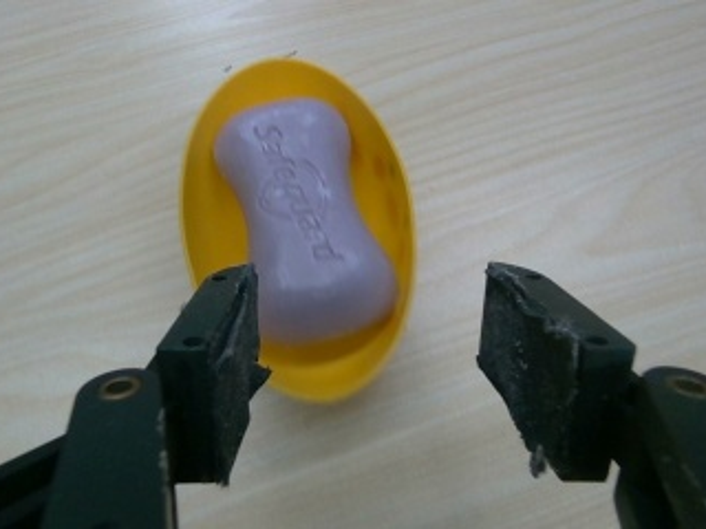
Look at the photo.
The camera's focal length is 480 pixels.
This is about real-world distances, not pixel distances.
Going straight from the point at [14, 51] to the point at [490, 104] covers 0.25 m.
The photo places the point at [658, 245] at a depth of 0.22 m.
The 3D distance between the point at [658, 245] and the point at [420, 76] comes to 0.14 m.
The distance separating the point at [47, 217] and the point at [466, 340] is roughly 0.20 m.
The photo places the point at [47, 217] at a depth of 0.21 m.
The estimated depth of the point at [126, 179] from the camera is 0.22 m.
